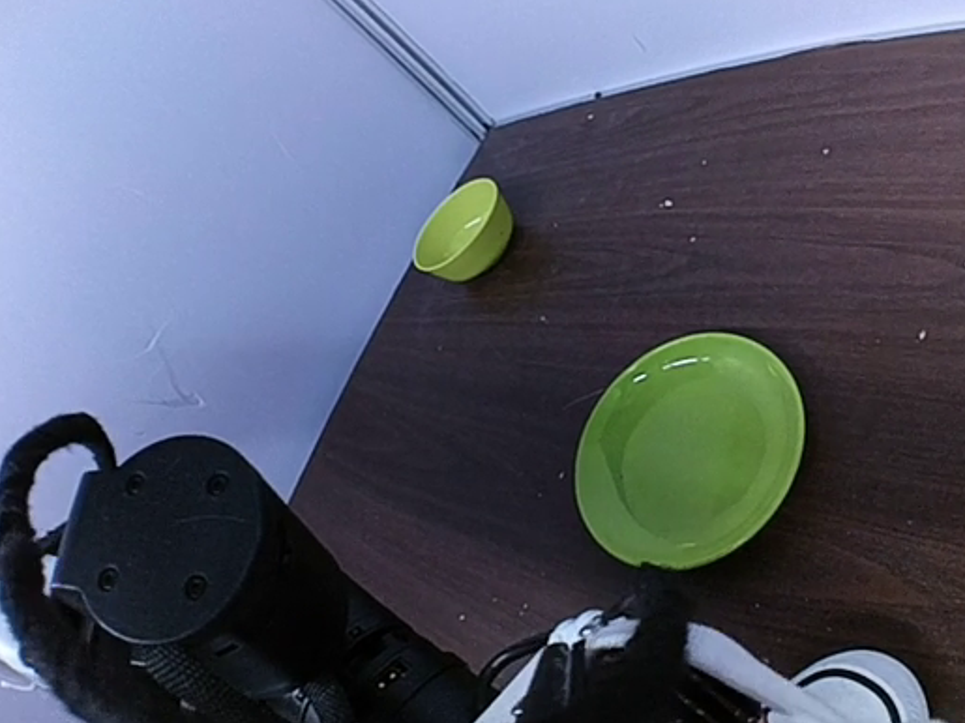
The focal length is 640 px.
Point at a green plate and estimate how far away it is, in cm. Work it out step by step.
Pixel: (694, 444)
Edges: (598, 544), (780, 362)
Apparent size = sqrt((780 - 598)^2 + (544 - 362)^2) = 257 px
Physical size: about 14.9 cm
Distance = focal length * physical size / apparent size = 640 * 14.9 / 257 = 37.1 cm
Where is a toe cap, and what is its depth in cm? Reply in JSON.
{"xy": [866, 708], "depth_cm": 20.4}
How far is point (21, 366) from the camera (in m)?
0.473
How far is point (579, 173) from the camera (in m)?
0.625
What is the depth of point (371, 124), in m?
0.763
